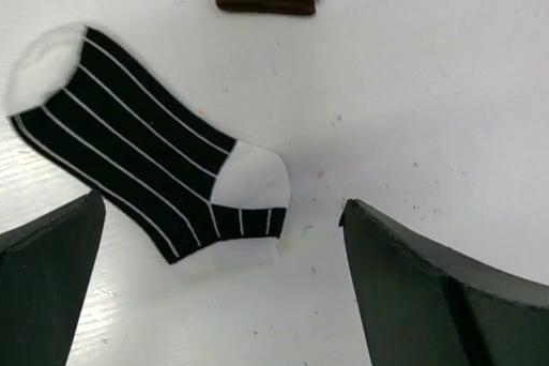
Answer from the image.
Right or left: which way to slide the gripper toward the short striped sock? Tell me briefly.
From what I can see, left.

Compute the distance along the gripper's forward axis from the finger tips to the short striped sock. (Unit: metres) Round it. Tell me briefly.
Roughly 0.09 m.

